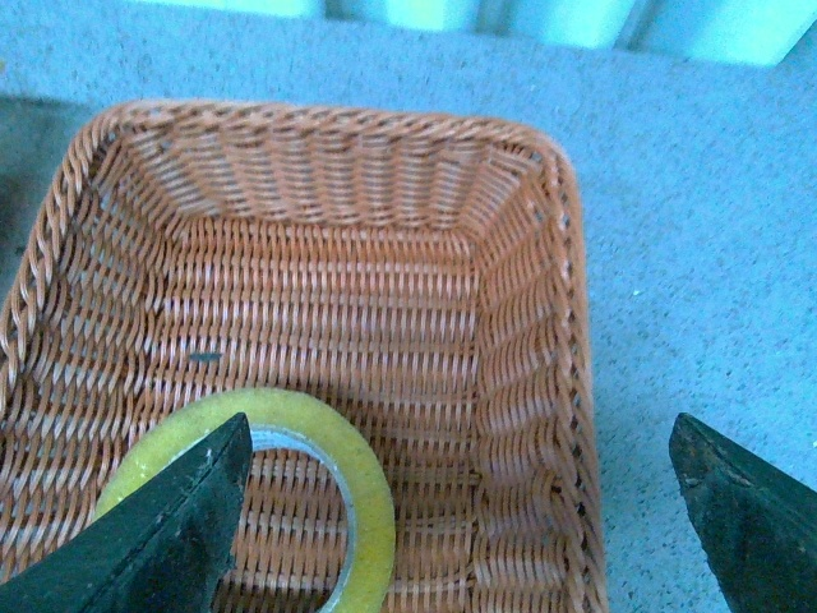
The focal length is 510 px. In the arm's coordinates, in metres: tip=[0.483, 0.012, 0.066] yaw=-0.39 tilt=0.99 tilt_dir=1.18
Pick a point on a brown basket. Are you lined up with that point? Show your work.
Brown basket: pixel (375, 262)
Going straight down, the gripper lands at: (419, 506)
Error right in the picture ≈ -0.026 m
Error up in the picture ≈ 0.126 m
Picture right, in the arm's axes = (cos(yaw), sin(yaw)) = (cos(-0.39), sin(-0.39)) = (0.925, -0.380)
Picture up, in the arm's axes = (-sin(yaw), cos(yaw)) = (0.380, 0.925)
Move = error right × picture right + error up × picture up = -0.026 × (0.925, -0.380) + 0.126 × (0.380, 0.925) = (0.024, 0.126) m
New position = tip + move = (0.483, 0.012) + (0.024, 0.126) = (0.507, 0.138) m
Distance to move = √(0.024² + 0.126²) = 0.128 m
Lined up (within 0.02 m)? 0.128 ≥ 0.02, so no
